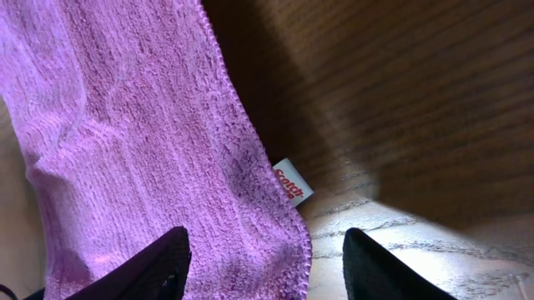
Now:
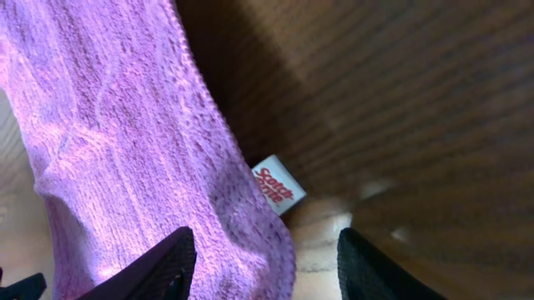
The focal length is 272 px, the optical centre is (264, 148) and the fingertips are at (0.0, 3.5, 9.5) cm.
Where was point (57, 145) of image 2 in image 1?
[56, 133]
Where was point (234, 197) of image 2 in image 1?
[258, 195]
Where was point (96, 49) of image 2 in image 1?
[109, 45]
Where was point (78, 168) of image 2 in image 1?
[78, 158]
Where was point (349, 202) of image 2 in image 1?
[350, 201]
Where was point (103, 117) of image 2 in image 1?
[116, 112]
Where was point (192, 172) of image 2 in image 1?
[206, 169]
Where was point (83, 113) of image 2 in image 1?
[94, 107]
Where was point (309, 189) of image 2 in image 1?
[316, 189]
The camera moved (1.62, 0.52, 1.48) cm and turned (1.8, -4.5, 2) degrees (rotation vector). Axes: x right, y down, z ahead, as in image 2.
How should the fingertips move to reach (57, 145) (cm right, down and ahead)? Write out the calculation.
Same point in image 1: (56, 133)
Lens distortion: small
Without the rotation = (56, 133) rotated by (-1.8, 4.5, -2) degrees = (88, 149)
Disparity in x = 88 − 57 = 31 px
Pixels from centre = 88 − 264 = -176 px
Depth = (focal length × move right − pixels from centre × move ahead) / disparity = (272 × 1.62 − (-176) × 1.48) / 31 = (440.64 − (-260.48)) / 31 = 701.12 / 31 = 22.6 cm
Right of the camera ≈ -17.4 cm
Down from the camera ≈ -0.3 cm
Offset = (right, down, depth) − fingertips = (-17.4, -0.3, 22.6) − (0.0, 3.5, 9.5) = (-17.4, -3.8, 13.1) cm
If I closed now, would that point be between the fingertips? no
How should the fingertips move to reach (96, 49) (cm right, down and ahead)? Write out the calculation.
Same point in image 1: (109, 45)
Lens distortion: small
Without the rotation = (109, 45) rotated by (-1.8, 4.5, -2) degrees = (134, 63)
Disparity in x = 134 − 96 = 38 px
Pixels from centre = 134 − 264 = -130 px
Depth = (focal length × move right − pixels from centre × move ahead) / disparity = (272 × 1.62 − (-130) × 1.48) / 38 = (440.64 − (-192.4)) / 38 = 633.04 / 38 = 16.7 cm
Right of the camera ≈ -10.5 cm
Down from the camera ≈ -6.2 cm
Offset = (right, down, depth) − fingertips = (-10.5, -6.2, 16.7) − (0.0, 3.5, 9.5) = (-10.5, -9.7, 7.2) cm
If I closed now, would that point be between the fingertips? no
